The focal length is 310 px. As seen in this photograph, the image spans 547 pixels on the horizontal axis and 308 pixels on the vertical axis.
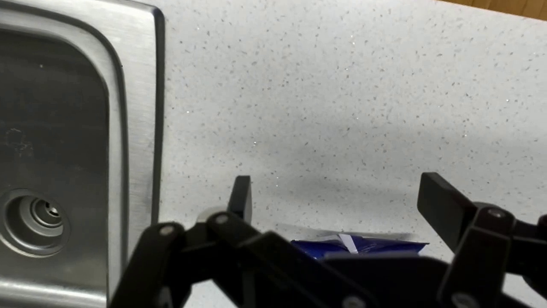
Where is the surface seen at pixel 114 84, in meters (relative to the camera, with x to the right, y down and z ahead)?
(-0.141, -0.058, 0.273)

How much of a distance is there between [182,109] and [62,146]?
0.256m

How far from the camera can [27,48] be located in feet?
1.235

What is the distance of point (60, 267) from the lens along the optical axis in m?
0.486

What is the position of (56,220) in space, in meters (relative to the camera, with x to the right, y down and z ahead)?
(-0.348, 0.111, 0.494)

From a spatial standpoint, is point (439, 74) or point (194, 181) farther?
point (194, 181)

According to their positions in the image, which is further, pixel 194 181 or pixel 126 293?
pixel 194 181

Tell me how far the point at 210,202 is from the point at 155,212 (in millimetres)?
56

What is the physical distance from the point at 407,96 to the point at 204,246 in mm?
233

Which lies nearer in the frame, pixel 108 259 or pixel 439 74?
pixel 439 74

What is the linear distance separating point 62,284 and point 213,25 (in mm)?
475

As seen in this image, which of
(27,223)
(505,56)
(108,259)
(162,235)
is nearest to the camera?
(162,235)

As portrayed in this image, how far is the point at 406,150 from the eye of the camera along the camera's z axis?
29.2 centimetres

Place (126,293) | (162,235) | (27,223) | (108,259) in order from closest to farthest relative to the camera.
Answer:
(126,293) < (162,235) < (108,259) < (27,223)

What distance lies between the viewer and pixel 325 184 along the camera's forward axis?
0.992 feet

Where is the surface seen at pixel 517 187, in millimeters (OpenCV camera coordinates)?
(235, 36, 304)

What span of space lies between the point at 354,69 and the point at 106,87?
0.218 m

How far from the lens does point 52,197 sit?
1.492ft

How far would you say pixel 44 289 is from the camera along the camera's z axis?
0.479 metres

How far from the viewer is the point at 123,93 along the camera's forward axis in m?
0.273

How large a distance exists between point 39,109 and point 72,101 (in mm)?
47

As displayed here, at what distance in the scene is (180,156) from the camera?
0.293 meters

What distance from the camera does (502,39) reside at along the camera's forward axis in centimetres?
26.1
